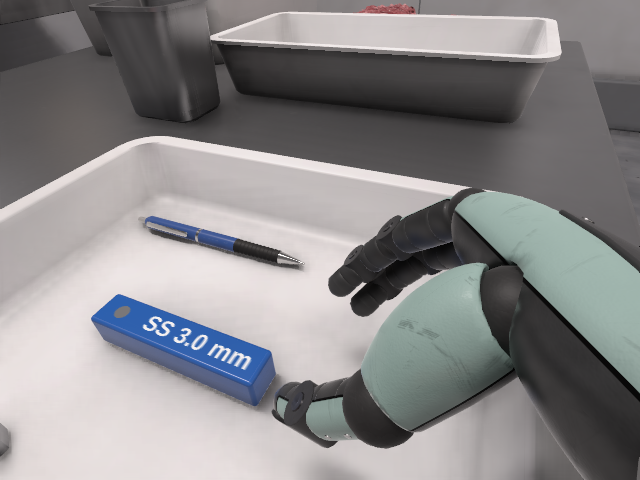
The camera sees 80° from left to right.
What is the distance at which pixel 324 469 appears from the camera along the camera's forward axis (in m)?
0.157

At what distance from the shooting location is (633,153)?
1840 mm

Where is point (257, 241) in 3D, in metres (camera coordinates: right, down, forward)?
(-0.045, 0.001, 0.275)

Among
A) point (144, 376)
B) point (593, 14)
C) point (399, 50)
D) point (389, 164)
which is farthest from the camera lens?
point (593, 14)

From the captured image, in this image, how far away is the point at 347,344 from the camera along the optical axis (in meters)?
0.204

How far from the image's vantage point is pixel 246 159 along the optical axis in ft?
0.920

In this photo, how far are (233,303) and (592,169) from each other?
0.333 meters

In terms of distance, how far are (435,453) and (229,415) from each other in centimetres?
9.2

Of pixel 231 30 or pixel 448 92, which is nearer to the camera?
pixel 448 92

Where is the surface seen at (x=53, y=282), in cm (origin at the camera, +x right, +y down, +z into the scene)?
(-17.5, 2.8, 25.1)

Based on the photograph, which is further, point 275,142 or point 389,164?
point 275,142

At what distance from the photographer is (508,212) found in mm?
89

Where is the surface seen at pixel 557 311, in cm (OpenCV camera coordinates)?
(3.7, 1.1, 6.0)

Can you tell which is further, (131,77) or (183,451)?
(131,77)

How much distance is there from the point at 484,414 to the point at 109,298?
0.218 m

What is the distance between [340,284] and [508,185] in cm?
23.4

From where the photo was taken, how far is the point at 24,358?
0.206m

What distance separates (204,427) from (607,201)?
13.01 inches

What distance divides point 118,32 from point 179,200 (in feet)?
0.798

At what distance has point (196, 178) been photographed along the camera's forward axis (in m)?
0.306

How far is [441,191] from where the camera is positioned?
0.766ft

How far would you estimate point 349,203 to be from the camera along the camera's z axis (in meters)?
0.260

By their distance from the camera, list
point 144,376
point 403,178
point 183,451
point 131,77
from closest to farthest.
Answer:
point 183,451, point 144,376, point 403,178, point 131,77
